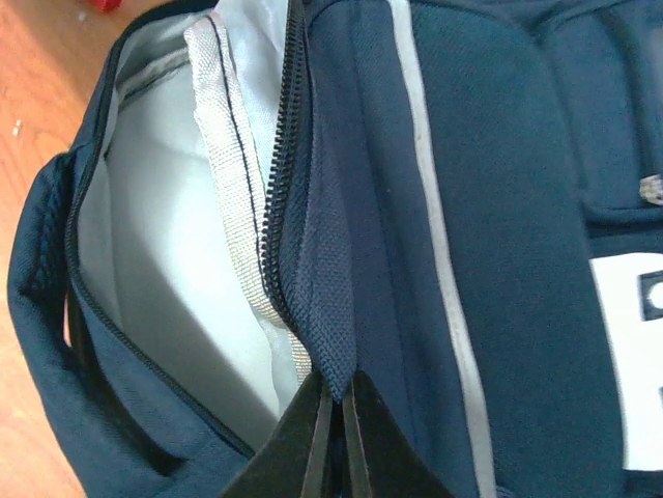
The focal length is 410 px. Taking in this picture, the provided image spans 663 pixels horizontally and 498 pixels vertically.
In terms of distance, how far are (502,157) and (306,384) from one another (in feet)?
0.550

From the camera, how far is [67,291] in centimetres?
15.6

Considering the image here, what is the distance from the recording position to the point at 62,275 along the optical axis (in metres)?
0.151

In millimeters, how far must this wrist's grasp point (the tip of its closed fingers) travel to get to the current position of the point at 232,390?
119

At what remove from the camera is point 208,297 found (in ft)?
0.676

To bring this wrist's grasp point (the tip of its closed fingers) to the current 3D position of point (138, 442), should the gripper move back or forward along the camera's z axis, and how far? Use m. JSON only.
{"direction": "forward", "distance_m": 0.059}

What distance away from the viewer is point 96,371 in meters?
0.156

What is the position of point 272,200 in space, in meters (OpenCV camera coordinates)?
(-0.015, -0.012, 0.102)

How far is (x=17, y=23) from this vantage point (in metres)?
0.220

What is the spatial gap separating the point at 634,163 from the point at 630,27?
7.4 cm

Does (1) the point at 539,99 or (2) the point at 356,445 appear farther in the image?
(1) the point at 539,99

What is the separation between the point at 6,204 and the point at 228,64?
14.7 centimetres

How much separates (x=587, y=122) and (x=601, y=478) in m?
0.179

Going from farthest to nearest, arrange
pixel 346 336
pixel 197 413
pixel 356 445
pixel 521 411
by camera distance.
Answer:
pixel 521 411 → pixel 197 413 → pixel 346 336 → pixel 356 445

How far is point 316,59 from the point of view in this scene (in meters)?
0.187

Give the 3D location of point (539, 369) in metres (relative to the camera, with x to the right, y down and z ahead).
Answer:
(0.099, 0.058, 0.192)

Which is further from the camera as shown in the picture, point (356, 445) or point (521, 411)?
point (521, 411)

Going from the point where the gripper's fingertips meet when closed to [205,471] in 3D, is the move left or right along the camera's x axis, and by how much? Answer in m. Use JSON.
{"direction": "left", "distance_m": 0.051}

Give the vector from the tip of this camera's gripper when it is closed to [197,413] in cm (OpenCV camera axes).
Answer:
(-5.5, 3.2, 6.6)

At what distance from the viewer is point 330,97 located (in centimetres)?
18.2

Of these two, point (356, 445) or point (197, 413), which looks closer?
point (356, 445)

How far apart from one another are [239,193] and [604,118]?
20.4 centimetres

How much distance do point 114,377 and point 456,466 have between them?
147 millimetres

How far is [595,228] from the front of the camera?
0.215 metres

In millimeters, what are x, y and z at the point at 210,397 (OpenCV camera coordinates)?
(-59, 72, 196)

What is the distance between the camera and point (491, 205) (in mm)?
201

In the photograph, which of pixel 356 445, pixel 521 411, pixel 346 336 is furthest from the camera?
pixel 521 411
